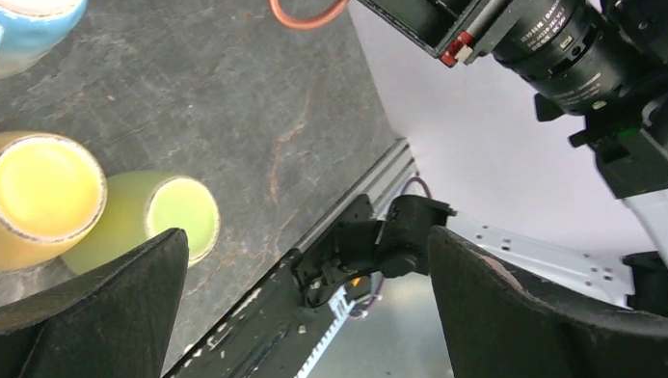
Work out how far the surface at <313, 56> is from the camera's viewpoint. (in millimeters) No need to be exact.
586 millimeters

Can you tell how far the surface at <185, 28> is from the camera in millimeters? No need to be exact.
408 millimeters

Next: depth of the surface at <444, 348> minus depth of the surface at <374, 360>. (in millimeters) No need to be exact.
204 millimeters

Depth-wise, which is further back, the surface at <435, 139> or the surface at <4, 4>?
the surface at <435, 139>

how far apart the surface at <374, 360> and the surface at <48, 229>
(in millimeters) No need to be exact.
504 millimeters

What distance is the surface at <48, 229> from the camera at in millimeters? No need to be exact.
197 millimeters

